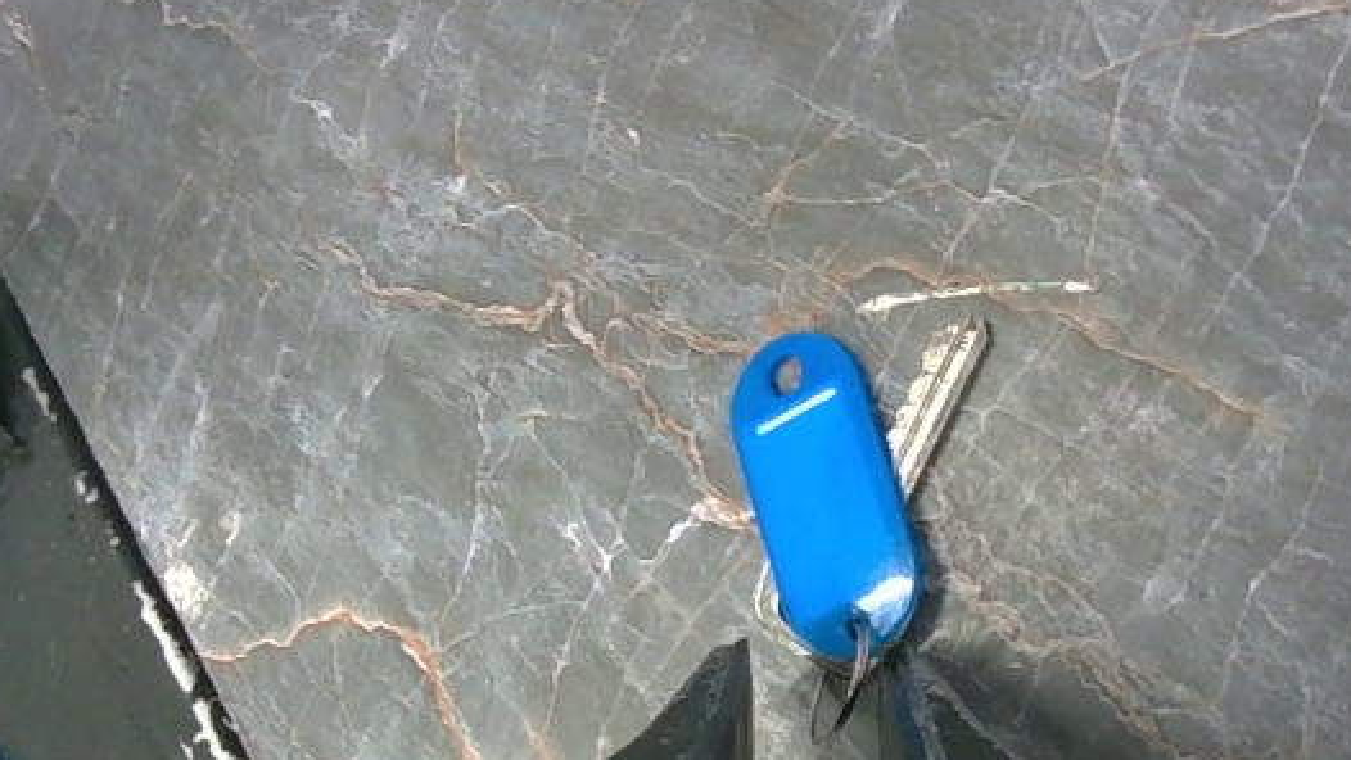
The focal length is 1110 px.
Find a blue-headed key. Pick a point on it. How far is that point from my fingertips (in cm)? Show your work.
Where the fingertips would meet: pixel (815, 668), depth ≈ 15.0 cm
Blue-headed key: pixel (843, 553), depth ≈ 15.2 cm
Ahead = object depth − fingertip depth = 15.2 − 15.0 = 0.2 cm
Right of the fingertips ≈ 0.4 cm
Down from the fingertips ≈ -1.5 cm
Straight-line distance = √(ahead² + right² + down²) = √(0.2² + 0.4² + (-1.5)²) = 1.6 cm
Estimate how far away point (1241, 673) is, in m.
0.134
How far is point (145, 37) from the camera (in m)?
0.248
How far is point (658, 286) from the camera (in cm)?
17.8
